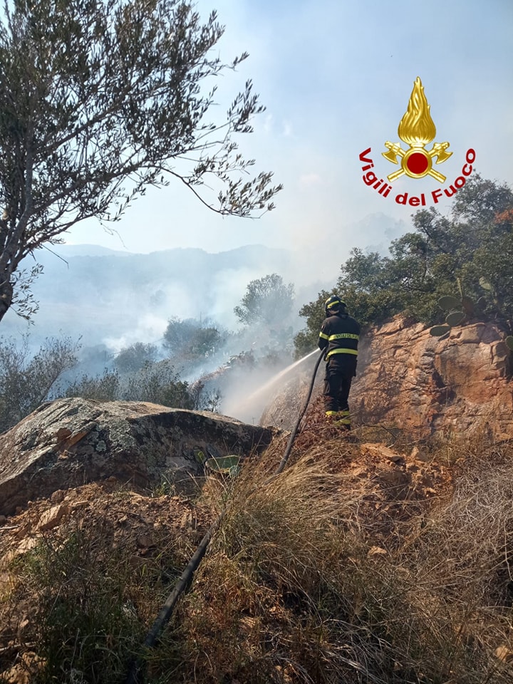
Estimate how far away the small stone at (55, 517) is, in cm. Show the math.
Opposite edges: (36, 527), (69, 506)
Physical span ≈ 30.0 cm
Span in the image = √((69 − 36)² + (527 − 506)²) = 39 px
Focal length ≈ 440 px
Distance from the camera = focal length × physical span ÷ span in the image = 440 × 30.0 ÷ 39 = 338.5 cm
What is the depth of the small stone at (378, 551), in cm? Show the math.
Opposite edges: (368, 551), (387, 552)
Physical span ≈ 14.5 cm
Span in the image = √((387 − 368)² + (552 − 551)²) = 19 px
Distance from the camera = focal length × physical span ÷ span in the image = 440 × 14.5 ÷ 19 = 335.8 cm
